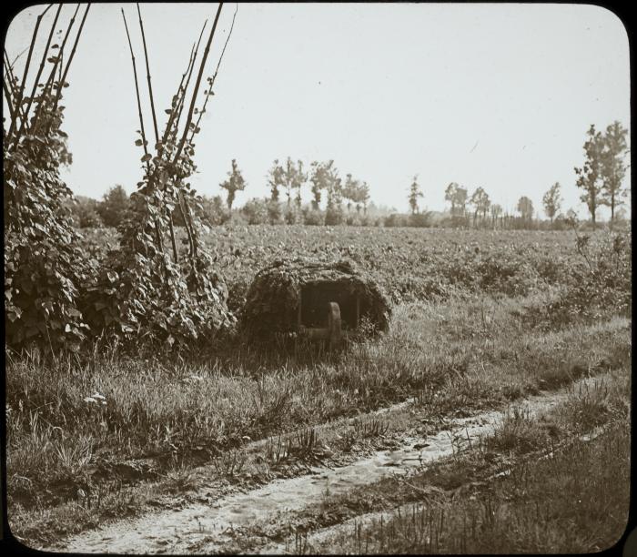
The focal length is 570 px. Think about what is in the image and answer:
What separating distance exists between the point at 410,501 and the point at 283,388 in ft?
5.33

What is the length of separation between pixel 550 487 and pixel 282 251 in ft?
14.2

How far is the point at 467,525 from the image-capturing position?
10.1ft

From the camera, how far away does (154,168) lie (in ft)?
17.6

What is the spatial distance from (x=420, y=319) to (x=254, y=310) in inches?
82.0

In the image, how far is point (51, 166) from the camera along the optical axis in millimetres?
5125

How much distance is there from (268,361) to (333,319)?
0.83 metres

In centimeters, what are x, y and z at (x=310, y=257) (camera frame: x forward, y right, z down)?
(685, -9, -26)

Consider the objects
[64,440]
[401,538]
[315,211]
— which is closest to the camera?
[401,538]

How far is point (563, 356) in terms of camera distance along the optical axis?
5719 mm

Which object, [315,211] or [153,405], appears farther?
[315,211]

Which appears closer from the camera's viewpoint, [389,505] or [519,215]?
[389,505]

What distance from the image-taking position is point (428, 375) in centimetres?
533

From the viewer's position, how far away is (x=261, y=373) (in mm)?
5156

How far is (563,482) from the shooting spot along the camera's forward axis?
3.46m

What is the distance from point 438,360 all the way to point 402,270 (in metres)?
2.70

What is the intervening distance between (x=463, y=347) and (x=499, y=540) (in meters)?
3.12

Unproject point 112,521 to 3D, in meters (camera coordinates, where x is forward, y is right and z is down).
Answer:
(3.25, -1.17, 1.38)

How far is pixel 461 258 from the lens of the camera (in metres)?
8.37

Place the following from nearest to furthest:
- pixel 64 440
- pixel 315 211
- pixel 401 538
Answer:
1. pixel 401 538
2. pixel 64 440
3. pixel 315 211

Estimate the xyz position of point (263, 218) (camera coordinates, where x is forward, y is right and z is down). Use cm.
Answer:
(602, -58, -63)

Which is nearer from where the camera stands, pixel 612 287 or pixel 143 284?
pixel 143 284

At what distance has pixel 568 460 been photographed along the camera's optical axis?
3758mm
